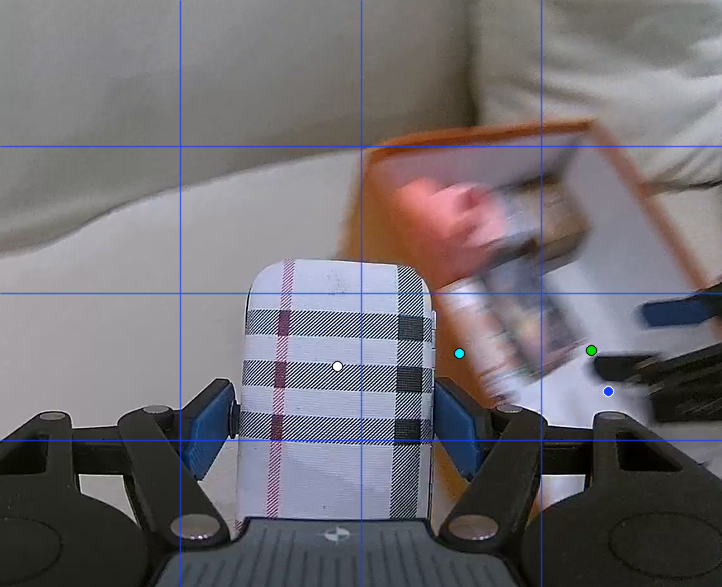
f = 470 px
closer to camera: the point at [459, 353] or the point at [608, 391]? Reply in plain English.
Between the point at [459, 353] and the point at [608, 391], the one that comes first in depth is the point at [459, 353].
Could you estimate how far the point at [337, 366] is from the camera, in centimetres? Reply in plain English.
In this image, the depth of the point at [337, 366] is roughly 13.2 cm.
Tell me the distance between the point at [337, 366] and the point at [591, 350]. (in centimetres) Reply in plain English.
The segment joining the point at [337, 366] and the point at [591, 350] has a length of 32.1 cm.
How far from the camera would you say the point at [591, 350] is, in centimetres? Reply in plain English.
From the viewpoint of this photo, the point at [591, 350] is 37.5 cm away.
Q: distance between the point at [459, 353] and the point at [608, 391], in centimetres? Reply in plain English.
The direct distance between the point at [459, 353] and the point at [608, 391] works out to 19.5 cm.
